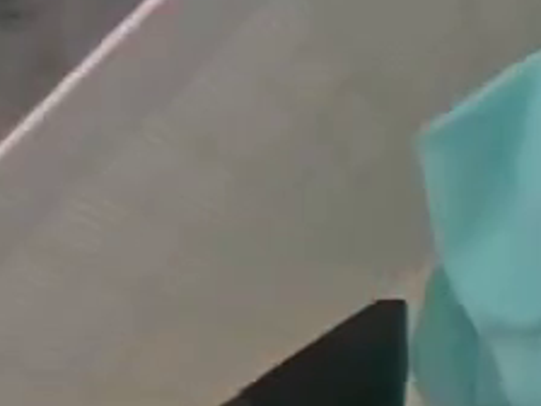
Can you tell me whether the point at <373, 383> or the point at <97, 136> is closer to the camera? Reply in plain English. The nearer to the camera, of the point at <373, 383> and the point at <97, 136>, is the point at <373, 383>.
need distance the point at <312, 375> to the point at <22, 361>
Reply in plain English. The distance of the point at <312, 375> from the point at <22, 361> is about 203 millimetres.
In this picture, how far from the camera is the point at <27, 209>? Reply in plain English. The picture puts the point at <27, 209> at a depth of 242 millimetres.
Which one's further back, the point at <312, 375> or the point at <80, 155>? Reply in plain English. As for the point at <312, 375> and the point at <80, 155>, the farther away is the point at <80, 155>.
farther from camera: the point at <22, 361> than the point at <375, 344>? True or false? true
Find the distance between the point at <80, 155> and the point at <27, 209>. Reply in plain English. Straight-line distance, the point at <80, 155> to the point at <27, 209>: 21 millimetres.
